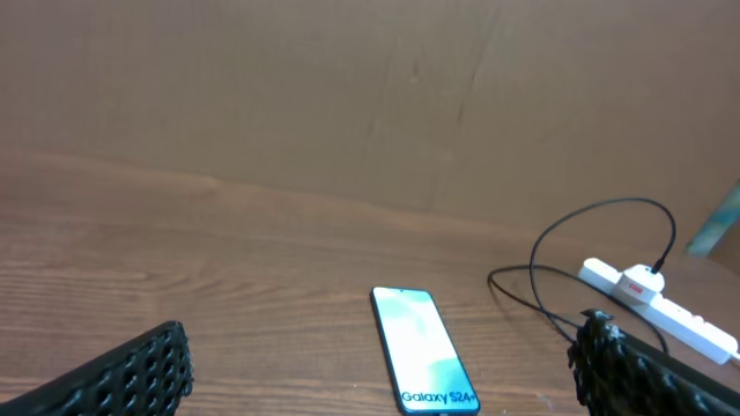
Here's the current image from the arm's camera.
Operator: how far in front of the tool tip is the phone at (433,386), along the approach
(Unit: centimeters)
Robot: 15.9
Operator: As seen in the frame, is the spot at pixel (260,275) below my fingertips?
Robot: no
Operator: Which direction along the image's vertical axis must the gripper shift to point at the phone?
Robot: down
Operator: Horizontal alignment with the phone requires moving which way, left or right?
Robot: right
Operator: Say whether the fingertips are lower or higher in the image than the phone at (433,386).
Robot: higher
